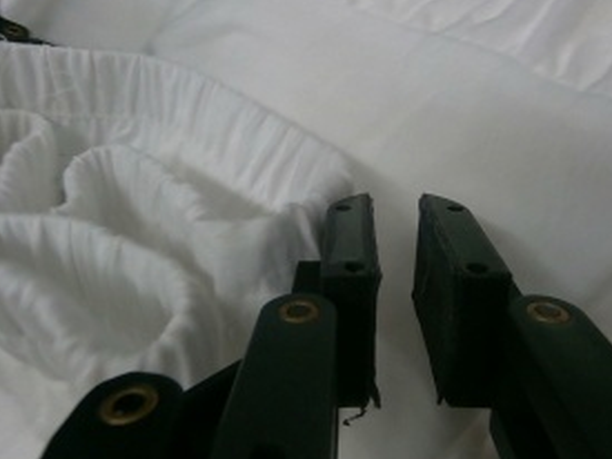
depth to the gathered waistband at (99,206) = 6.9 inches
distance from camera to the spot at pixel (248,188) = 6.7 inches
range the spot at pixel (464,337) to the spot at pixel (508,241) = 2.4 inches
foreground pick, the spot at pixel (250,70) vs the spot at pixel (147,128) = the spot at pixel (147,128)
